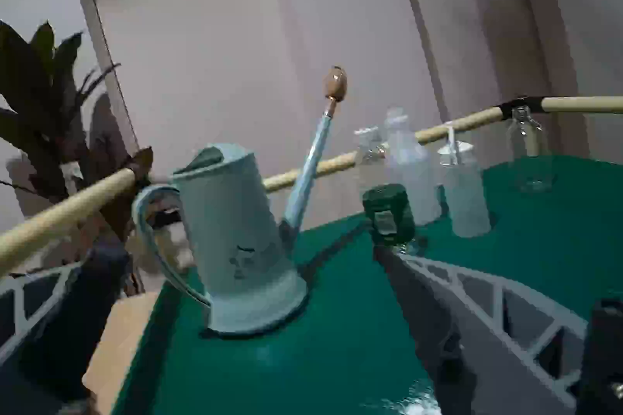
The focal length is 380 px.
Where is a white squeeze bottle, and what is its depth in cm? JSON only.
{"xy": [408, 162], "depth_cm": 57.0}
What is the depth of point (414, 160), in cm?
57.1
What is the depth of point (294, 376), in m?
0.348
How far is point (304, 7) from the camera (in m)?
1.501
